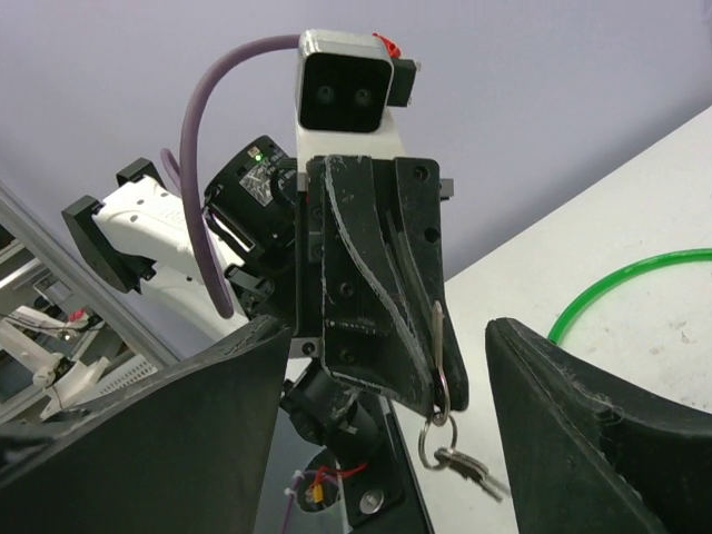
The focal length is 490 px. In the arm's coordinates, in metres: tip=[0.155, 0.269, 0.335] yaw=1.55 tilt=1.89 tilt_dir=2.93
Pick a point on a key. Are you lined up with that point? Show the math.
Key: pixel (494, 488)
Where the gripper would land, going straight down: (424, 378)
Gap right in the picture ≈ -0.083 m (measured in the arm's xy plane; from this camera angle, the point appears right of the landing spot)
Gap up in the picture ≈ 0.183 m (measured in the arm's xy plane; from this camera angle, the point appears below the landing spot)
Picture right, in the arm's axes = (cos(yaw), sin(yaw)) = (cos(1.55), sin(1.55)) = (0.021, 1.000)
Picture up, in the arm's axes = (-sin(yaw), cos(yaw)) = (-1.000, 0.021)
Move = gap right × picture right + gap up × picture up = -0.083 × (0.021, 1.000) + 0.183 × (-1.000, 0.021) = (-0.185, -0.079) m
New position = tip + move = (0.155, 0.269) + (-0.185, -0.079) = (-0.030, 0.190) m
Distance to move = √((-0.185)² + (-0.079)²) = 0.201 m
Lined up (within 0.02 m)? 0.201 ≥ 0.02, so no
